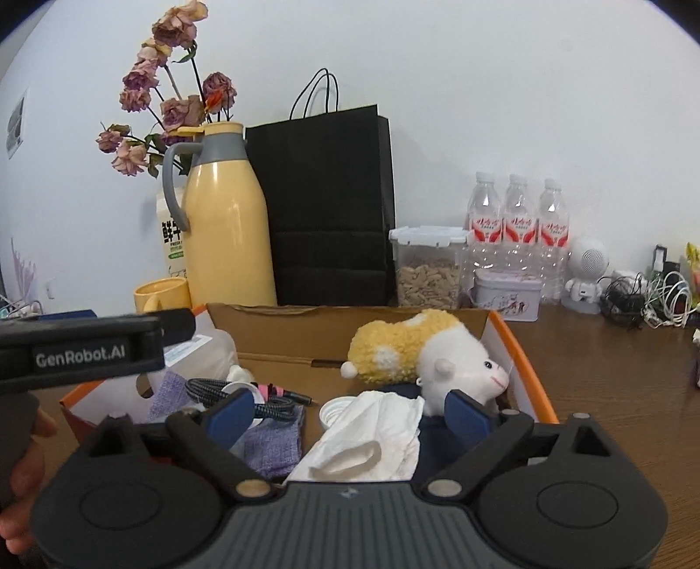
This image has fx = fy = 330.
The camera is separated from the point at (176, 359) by 9.6 in.
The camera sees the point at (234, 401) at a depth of 4.5 in.
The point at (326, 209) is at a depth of 19.7 in.
